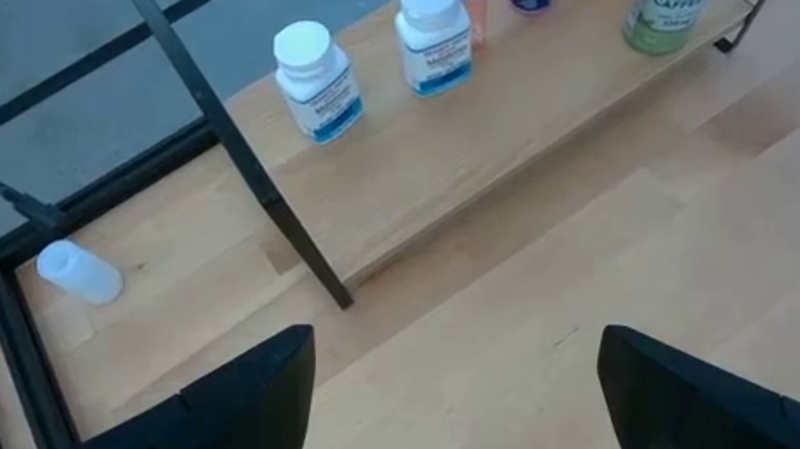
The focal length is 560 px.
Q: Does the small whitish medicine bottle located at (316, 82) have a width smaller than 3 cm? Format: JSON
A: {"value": false}
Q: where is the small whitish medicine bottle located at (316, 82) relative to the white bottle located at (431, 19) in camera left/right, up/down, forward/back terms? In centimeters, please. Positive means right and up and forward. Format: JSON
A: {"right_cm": -7.8, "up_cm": -4.2, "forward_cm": 0.3}
